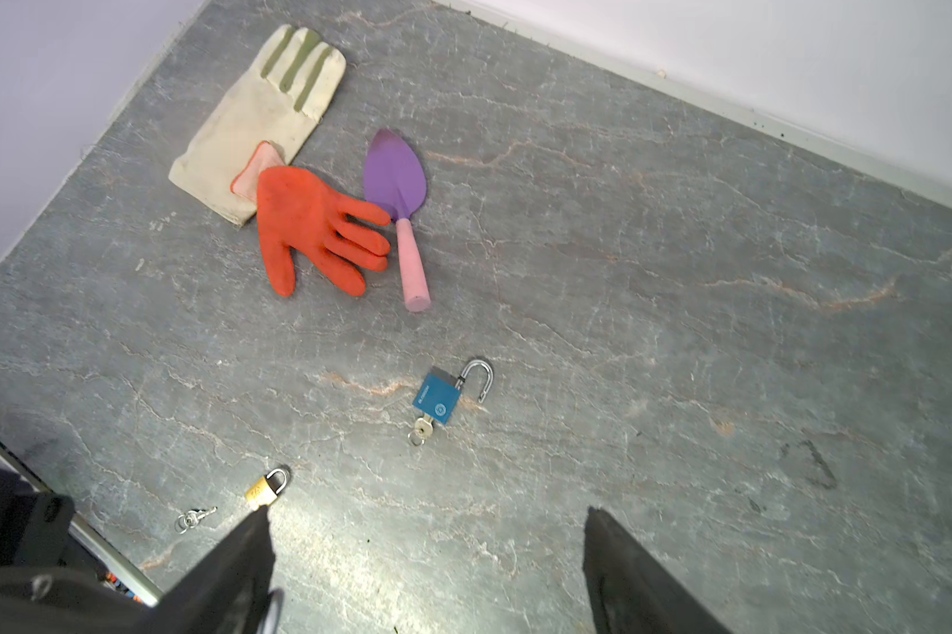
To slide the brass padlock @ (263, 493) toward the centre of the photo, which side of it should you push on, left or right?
left

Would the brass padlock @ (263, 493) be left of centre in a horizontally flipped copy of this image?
no

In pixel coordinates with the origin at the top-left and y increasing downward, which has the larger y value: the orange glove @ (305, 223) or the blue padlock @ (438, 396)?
the blue padlock

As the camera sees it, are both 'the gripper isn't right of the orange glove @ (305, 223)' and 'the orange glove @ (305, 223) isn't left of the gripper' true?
no

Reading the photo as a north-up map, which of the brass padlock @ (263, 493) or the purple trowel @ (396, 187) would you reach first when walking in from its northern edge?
the purple trowel

